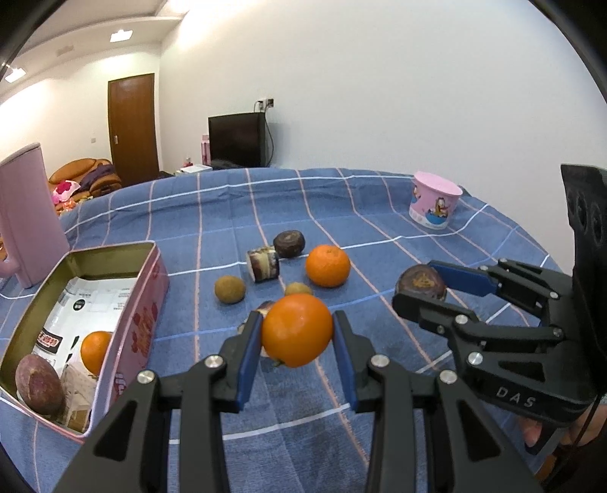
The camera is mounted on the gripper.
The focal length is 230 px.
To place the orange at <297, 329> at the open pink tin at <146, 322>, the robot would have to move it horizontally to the left in the image.
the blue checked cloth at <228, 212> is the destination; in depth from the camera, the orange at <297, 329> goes farther
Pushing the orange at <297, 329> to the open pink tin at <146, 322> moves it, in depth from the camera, farther
